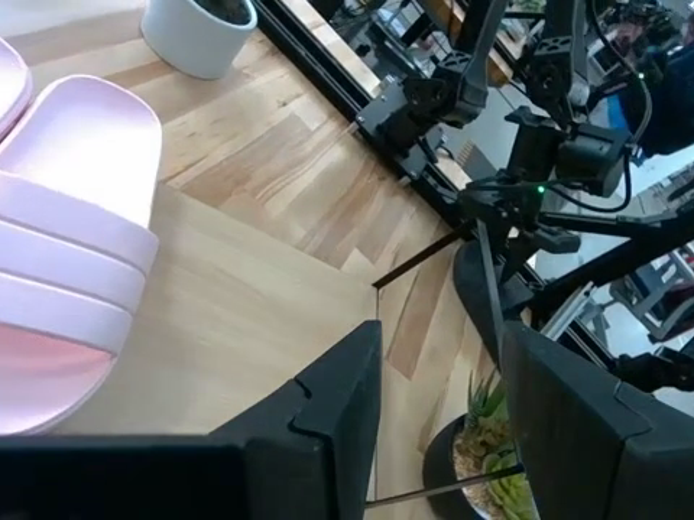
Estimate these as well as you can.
How far are the pincers' tips from the pink slide? Answer in centimeters.
=> 21.7 cm
